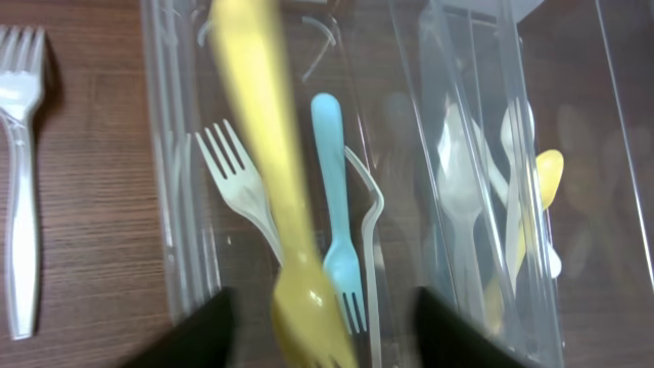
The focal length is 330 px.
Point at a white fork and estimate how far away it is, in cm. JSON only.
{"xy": [21, 41], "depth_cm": 19.7}
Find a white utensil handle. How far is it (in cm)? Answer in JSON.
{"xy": [21, 257], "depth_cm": 17.5}
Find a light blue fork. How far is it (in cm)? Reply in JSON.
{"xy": [339, 264], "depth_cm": 21.2}
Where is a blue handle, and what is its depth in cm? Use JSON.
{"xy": [325, 107], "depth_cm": 22.9}
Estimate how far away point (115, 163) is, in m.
0.20
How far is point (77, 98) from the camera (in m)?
0.20
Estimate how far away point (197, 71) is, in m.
0.22
